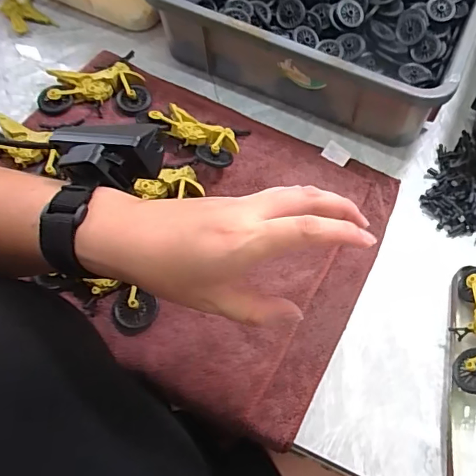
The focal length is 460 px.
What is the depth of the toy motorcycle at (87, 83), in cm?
51.2
